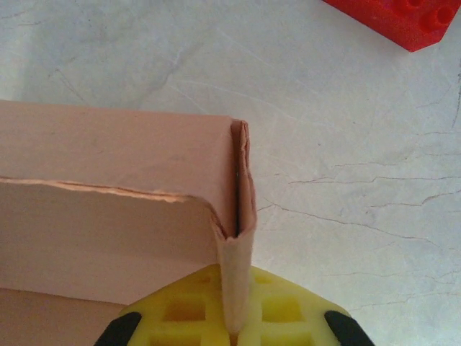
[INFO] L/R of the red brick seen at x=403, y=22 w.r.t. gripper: Right
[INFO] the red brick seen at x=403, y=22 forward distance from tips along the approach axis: 0.085 meters
